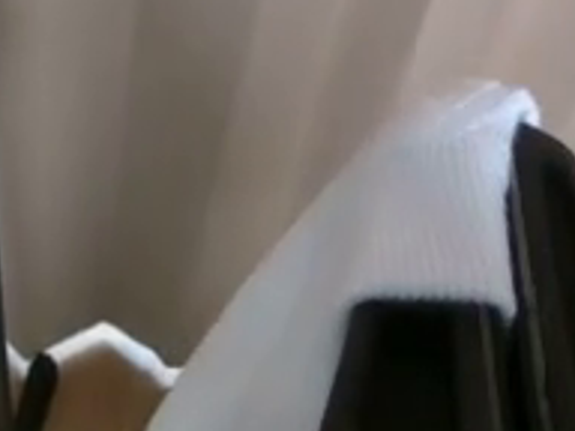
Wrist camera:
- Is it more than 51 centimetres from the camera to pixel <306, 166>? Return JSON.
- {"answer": true}
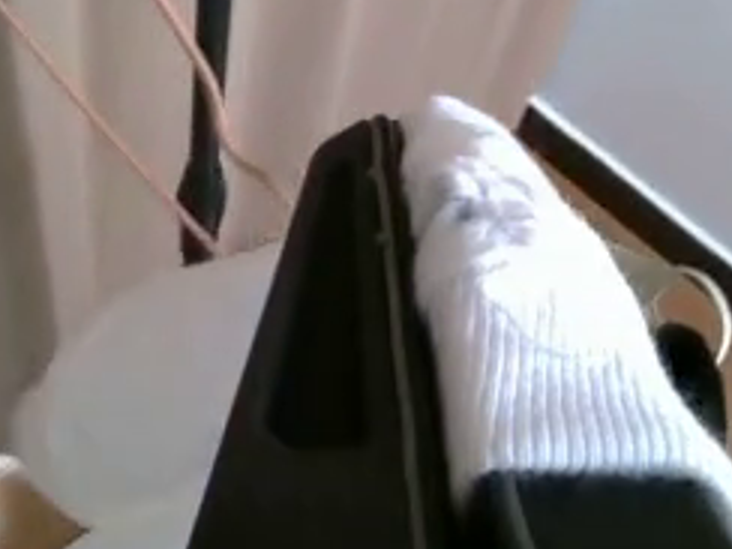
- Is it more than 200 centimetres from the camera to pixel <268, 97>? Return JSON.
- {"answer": false}
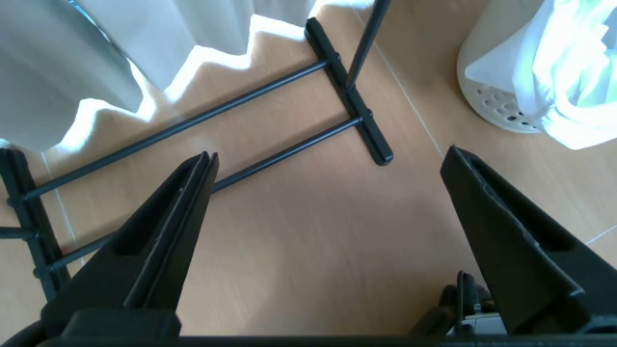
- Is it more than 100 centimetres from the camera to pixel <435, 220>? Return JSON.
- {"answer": false}
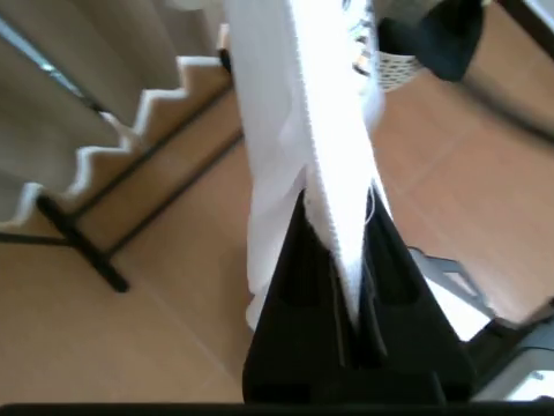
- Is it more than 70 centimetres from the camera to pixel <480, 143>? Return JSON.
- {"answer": true}
